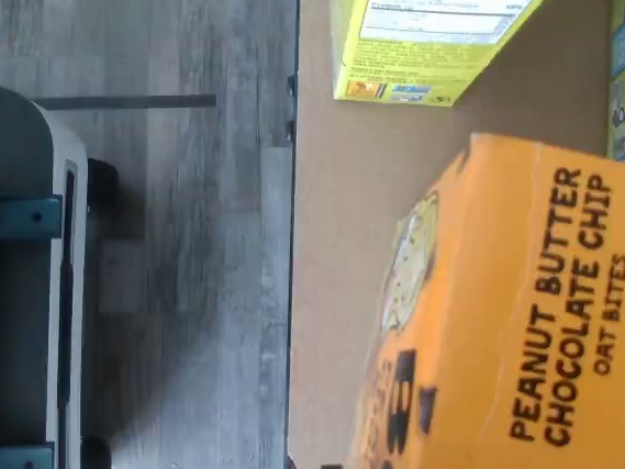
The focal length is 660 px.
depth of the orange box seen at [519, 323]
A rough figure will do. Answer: 0.11 m
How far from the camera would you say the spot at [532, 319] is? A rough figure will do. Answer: 0.11 m
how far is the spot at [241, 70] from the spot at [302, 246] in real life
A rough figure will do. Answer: 0.81 m
